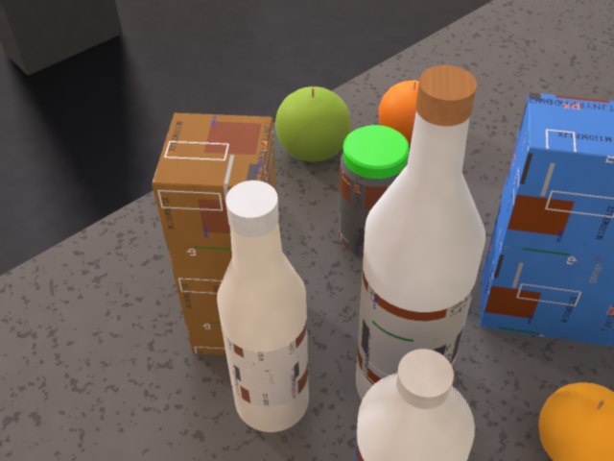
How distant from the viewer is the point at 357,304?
0.661 meters

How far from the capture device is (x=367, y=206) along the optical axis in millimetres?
643

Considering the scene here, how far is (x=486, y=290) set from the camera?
0.625 metres

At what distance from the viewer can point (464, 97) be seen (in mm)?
376

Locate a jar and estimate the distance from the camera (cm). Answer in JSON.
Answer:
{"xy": [366, 178], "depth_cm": 62.4}

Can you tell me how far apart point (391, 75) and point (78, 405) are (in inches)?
20.59

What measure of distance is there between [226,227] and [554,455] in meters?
0.287

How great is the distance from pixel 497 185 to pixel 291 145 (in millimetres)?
216

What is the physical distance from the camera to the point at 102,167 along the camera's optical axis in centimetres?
206.6

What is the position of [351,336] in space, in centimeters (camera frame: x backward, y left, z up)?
(-63.9, -3.9, -9.2)

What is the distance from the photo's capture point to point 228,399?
1.970 feet

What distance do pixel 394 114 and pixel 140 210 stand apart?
277 mm

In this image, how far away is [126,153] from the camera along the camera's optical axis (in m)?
2.104

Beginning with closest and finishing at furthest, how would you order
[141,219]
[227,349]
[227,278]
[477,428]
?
1. [227,278]
2. [227,349]
3. [477,428]
4. [141,219]

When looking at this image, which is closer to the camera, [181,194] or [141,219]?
[181,194]

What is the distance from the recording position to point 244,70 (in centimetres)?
235.8

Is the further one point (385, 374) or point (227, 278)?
point (385, 374)

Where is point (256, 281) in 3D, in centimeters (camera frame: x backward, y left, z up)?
(-45.9, 3.1, -3.2)
